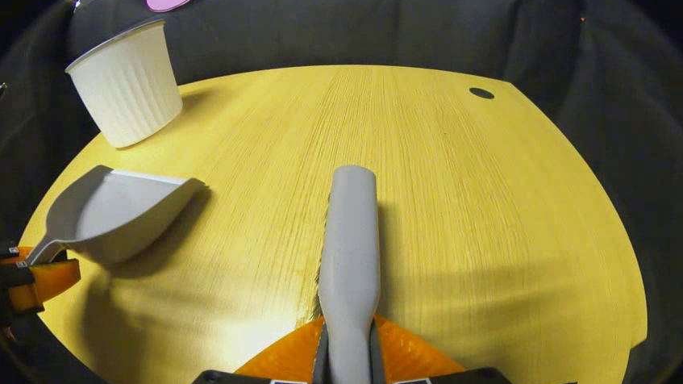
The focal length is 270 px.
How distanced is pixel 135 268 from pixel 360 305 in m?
0.235

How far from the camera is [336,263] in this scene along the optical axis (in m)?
0.121

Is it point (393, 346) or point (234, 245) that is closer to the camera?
point (393, 346)

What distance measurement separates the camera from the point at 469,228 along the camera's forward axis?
0.652 feet

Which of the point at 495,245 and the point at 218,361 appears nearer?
the point at 218,361

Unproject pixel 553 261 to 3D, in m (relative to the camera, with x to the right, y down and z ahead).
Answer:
(0.193, 0.067, 0.168)

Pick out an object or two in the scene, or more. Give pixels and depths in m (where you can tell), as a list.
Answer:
- small grey broom (352, 238): 0.130 m
- dustpan (114, 214)

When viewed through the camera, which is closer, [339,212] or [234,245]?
[339,212]

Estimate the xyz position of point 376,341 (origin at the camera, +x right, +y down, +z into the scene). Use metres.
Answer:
(0.016, 0.076, 0.098)

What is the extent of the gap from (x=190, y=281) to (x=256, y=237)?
0.253 ft

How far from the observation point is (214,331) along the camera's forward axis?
14.2cm

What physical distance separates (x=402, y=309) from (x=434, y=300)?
0.024m

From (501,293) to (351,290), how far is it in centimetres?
13.1

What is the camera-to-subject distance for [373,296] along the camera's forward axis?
112mm

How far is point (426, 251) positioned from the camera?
0.186 meters

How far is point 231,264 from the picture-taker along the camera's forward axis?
194 millimetres

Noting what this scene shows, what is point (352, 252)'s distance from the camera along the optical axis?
0.125 m

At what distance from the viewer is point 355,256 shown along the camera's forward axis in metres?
0.123
